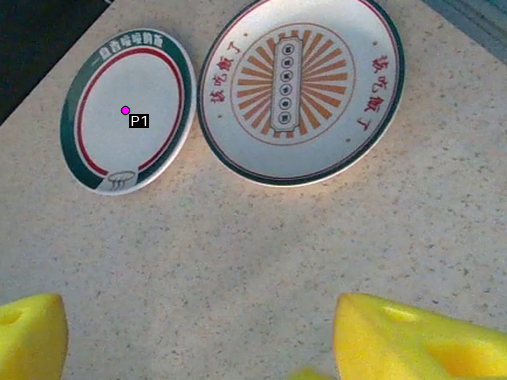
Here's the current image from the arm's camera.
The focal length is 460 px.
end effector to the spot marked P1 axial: 39.2 cm
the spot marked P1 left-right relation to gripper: left
